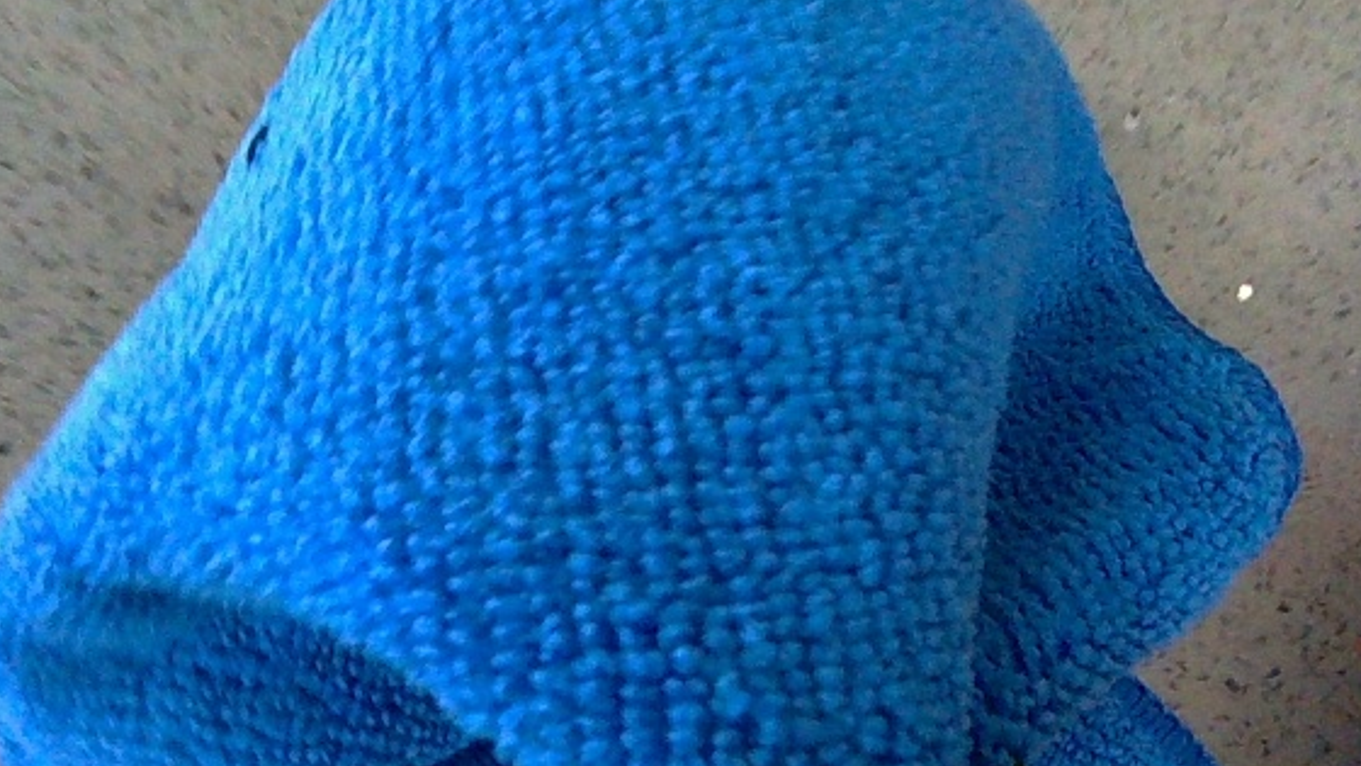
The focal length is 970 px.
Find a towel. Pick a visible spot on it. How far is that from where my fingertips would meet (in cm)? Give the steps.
Where the fingertips would meet: at (765, 594), depth ~ 10.0 cm
Towel: at (640, 390), depth ~ 6.2 cm
Ahead = object depth - fingertip depth = 6.2 - 10.0 = -3.8 cm
Right of the fingertips ~ -1.1 cm
Down from the fingertips ~ -2.2 cm
Distance = sqrt(ahead**2 + right**2 + down**2) = sqrt((-3.8)**2 + (-1.1)**2 + (-2.2)**2) = 4.5 cm
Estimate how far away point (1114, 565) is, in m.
0.076
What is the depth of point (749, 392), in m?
0.062
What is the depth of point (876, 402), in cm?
6.3
